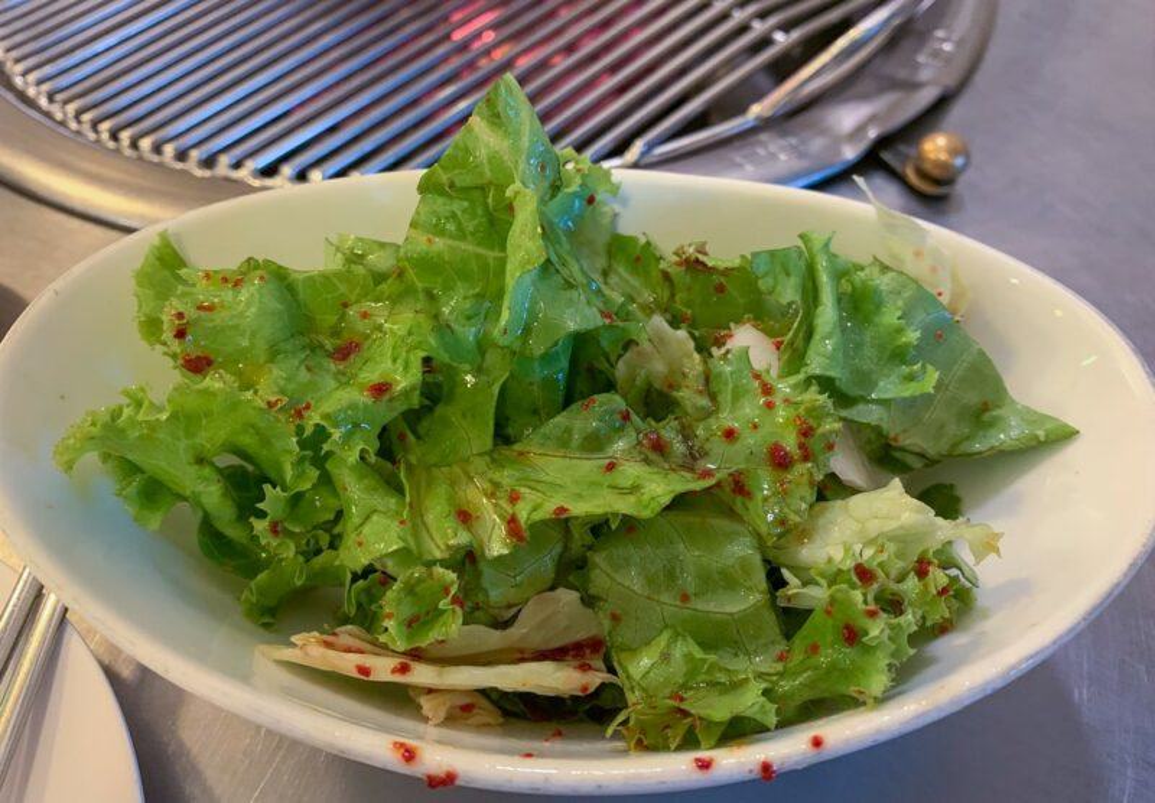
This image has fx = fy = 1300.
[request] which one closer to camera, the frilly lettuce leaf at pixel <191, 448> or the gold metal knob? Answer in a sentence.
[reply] The frilly lettuce leaf is nearer.
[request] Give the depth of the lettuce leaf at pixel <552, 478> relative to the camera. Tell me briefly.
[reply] Depth: 23.1 centimeters.
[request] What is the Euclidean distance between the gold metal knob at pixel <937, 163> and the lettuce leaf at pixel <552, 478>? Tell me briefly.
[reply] Just about 21.8 centimeters.
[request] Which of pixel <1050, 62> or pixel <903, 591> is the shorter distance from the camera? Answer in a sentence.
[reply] That's pixel <903, 591>.
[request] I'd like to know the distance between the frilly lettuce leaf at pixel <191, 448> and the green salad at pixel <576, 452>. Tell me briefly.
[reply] About 6.9 centimeters, straight-line.
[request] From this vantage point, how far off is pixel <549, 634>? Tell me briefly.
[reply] 23.4 centimeters from the camera.
